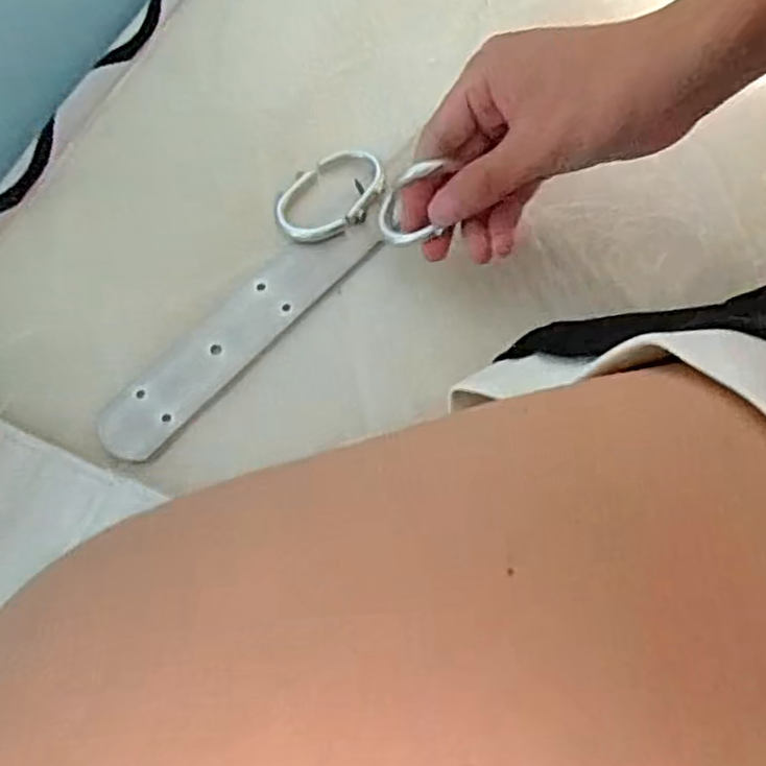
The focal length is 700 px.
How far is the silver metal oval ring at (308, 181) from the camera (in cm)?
35.8
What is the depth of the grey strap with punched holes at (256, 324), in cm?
33.0
